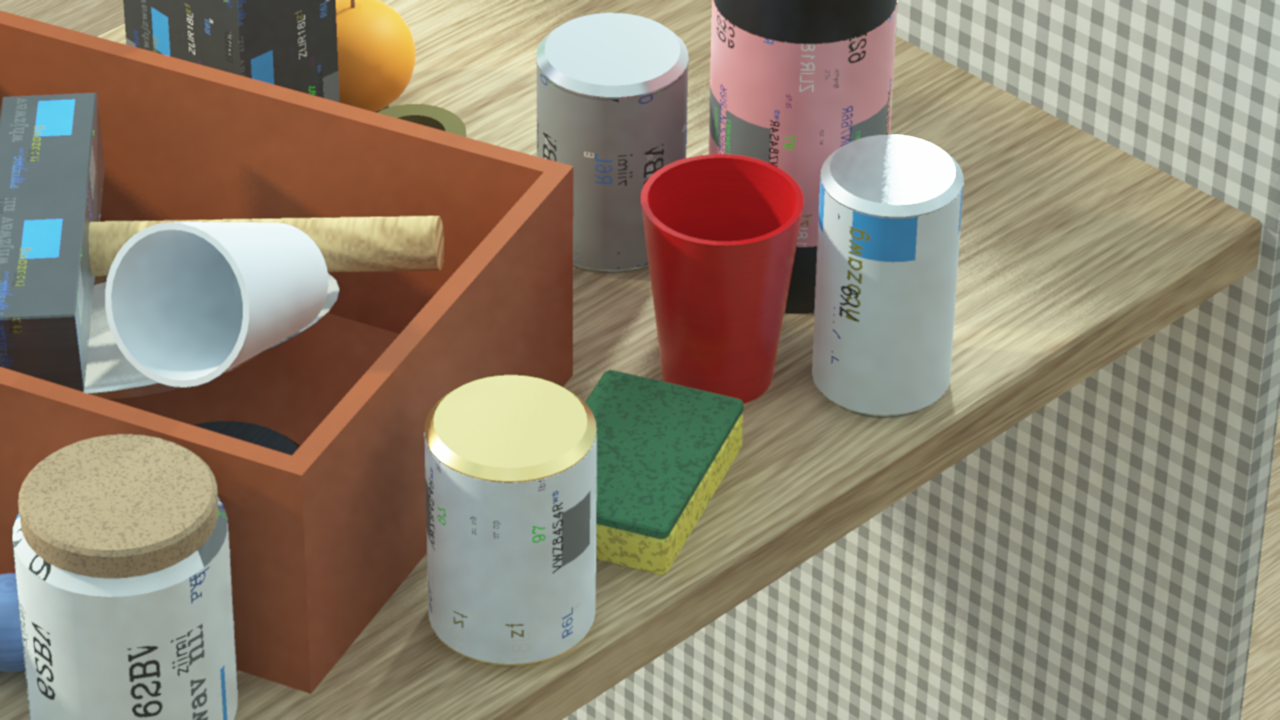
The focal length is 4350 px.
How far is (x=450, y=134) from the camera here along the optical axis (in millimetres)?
2030

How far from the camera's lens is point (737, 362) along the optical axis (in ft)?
6.703

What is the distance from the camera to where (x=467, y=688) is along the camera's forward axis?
189.4 centimetres

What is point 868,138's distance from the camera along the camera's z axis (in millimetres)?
2028

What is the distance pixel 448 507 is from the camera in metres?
1.863

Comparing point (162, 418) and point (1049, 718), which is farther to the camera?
point (1049, 718)

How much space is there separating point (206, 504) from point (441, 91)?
1.735 feet

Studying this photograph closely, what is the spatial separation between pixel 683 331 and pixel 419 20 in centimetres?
37.4

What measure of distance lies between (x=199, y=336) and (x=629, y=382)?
0.696 ft

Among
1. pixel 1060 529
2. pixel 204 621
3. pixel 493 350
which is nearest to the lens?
pixel 204 621

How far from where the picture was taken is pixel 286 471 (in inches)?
71.73

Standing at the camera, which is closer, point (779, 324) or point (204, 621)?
point (204, 621)

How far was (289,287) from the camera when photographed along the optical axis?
191.9 centimetres

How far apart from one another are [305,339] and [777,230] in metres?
0.249

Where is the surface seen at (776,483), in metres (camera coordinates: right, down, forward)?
(0.063, 0.057, 2.014)

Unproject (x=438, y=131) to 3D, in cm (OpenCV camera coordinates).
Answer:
(-9.4, -10.7, 203.2)

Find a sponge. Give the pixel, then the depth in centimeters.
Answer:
[657,465], 198.0 centimeters

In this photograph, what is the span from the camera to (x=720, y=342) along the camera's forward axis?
203.3 cm
